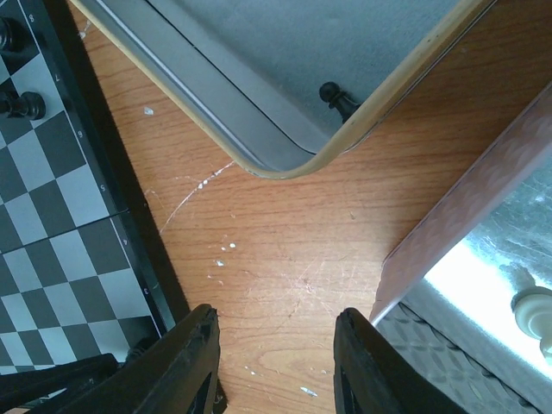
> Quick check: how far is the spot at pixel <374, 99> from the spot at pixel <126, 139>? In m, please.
It's about 0.157 m.
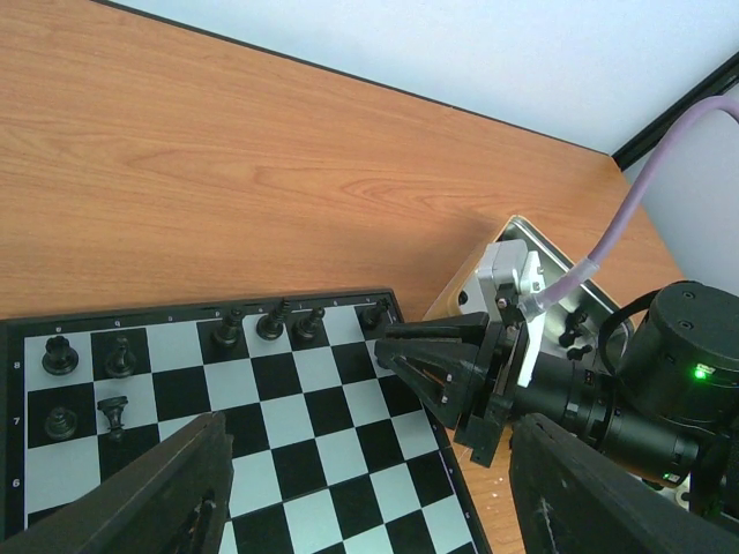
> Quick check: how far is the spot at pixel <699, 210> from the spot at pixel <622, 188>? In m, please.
It's about 0.129 m.
